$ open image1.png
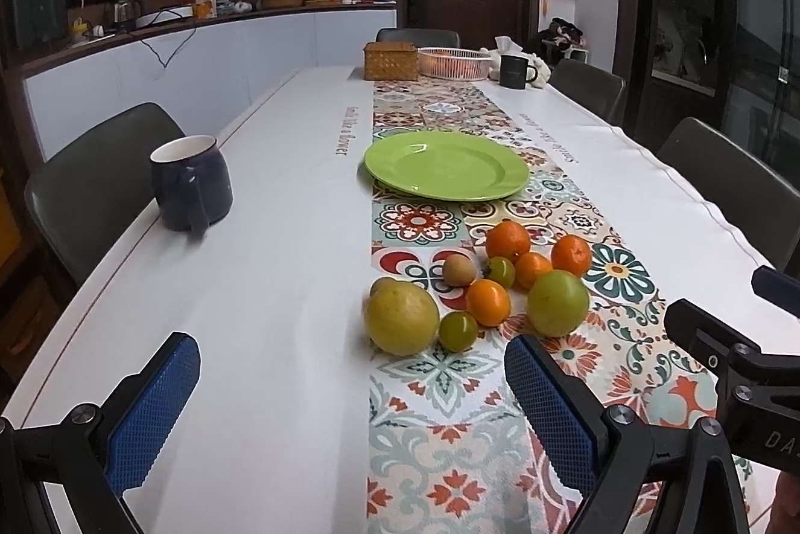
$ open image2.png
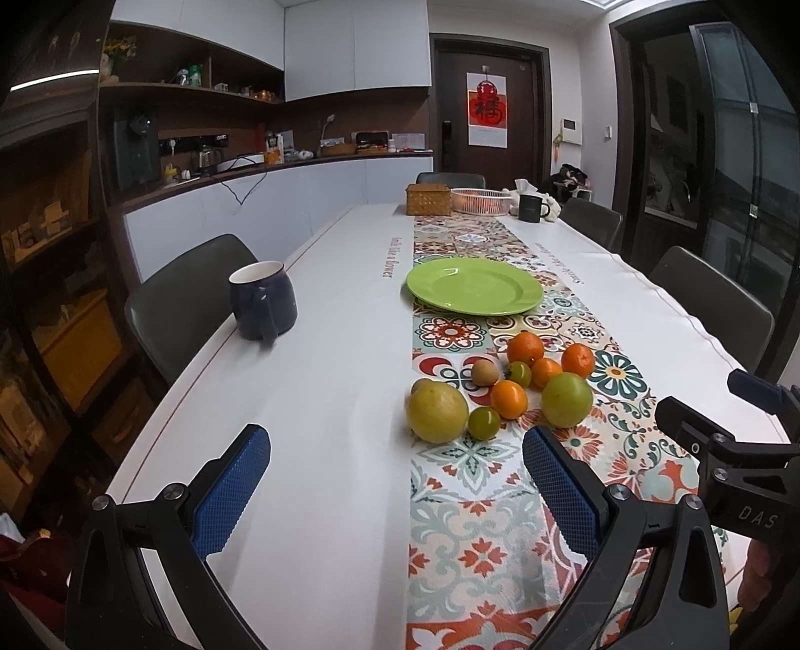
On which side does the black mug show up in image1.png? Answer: left
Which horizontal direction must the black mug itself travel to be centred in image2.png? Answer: right
